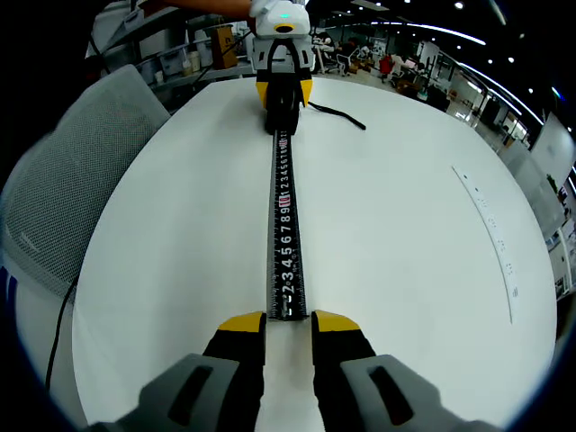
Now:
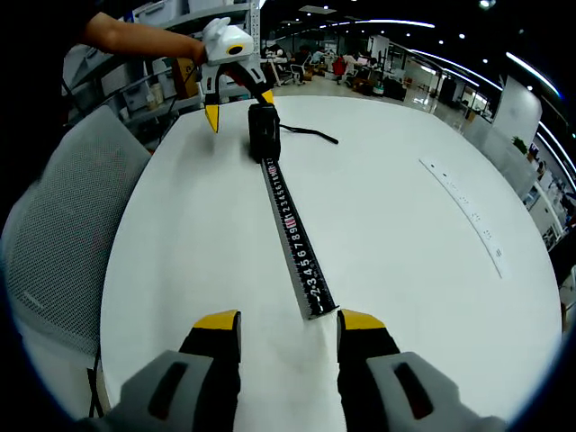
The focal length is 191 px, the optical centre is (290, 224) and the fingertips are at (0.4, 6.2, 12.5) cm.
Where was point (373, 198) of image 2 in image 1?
[394, 195]
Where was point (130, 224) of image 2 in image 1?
[130, 182]
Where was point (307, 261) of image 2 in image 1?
[289, 250]
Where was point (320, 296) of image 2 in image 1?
[292, 296]
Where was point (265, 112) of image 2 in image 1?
[286, 82]
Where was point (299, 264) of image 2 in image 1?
[279, 251]
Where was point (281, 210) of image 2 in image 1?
[278, 185]
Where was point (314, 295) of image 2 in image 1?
[285, 294]
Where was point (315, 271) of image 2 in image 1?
[295, 264]
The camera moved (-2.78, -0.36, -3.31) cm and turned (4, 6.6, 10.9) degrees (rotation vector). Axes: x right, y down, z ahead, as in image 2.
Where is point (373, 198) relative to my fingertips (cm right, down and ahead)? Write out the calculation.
Match in image 1: (394, 195)
Lens distortion: too large to triangulate
Depth ≈ 24.9 cm
Right of the camera ≈ 11.8 cm
Down from the camera ≈ -3.6 cm
Offset = (right, down, depth) - fingertips = (11.8, -3.6, 24.9) - (0.4, 6.2, 12.5) = (11.4, -9.8, 12.4) cm
Between the fingers? no
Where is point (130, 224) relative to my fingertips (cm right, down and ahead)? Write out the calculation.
Match in image 1: (130, 182)
Lens distortion: too large to triangulate
Depth ≈ 21.4 cm
Right of the camera ≈ -24.3 cm
Down from the camera ≈ 0.0 cm
Offset = (right, down, depth) - fingertips = (-24.3, 0.0, 21.4) - (0.4, 6.2, 12.5) = (-24.7, -6.2, 8.9) cm
Between the fingers? no
